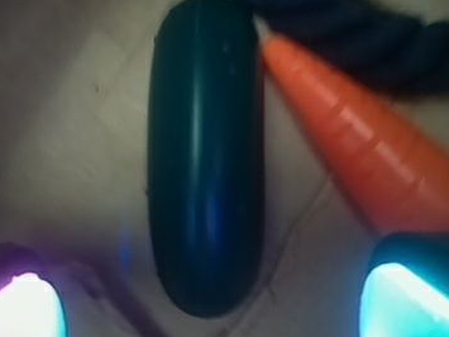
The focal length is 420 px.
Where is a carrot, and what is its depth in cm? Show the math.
Location: (409, 185)
Edges: (346, 194), (407, 121)
Size in pixels = √((407 − 346)² + (194 − 121)²) = 95 px
Real size ≈ 2.1 cm
Depth = focal length × real size / size in pixels = 420 × 2.1 / 95 = 9.3 cm
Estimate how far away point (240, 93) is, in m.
0.091
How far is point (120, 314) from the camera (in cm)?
10.4
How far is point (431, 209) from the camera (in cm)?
8.5
